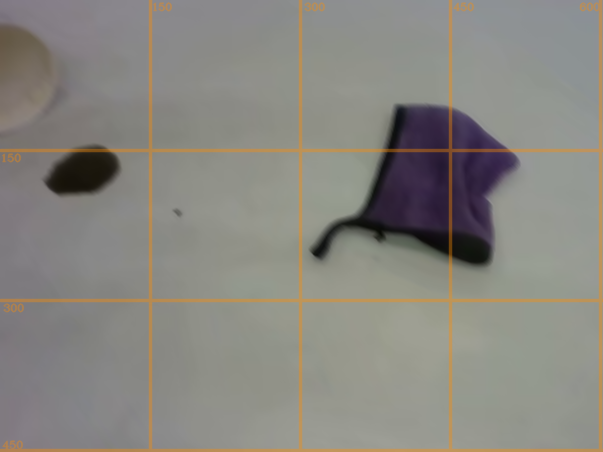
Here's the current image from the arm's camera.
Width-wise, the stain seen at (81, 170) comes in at 5.1cm.
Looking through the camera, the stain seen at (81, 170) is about 58.1cm away.
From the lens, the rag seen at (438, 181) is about 57.1cm away.
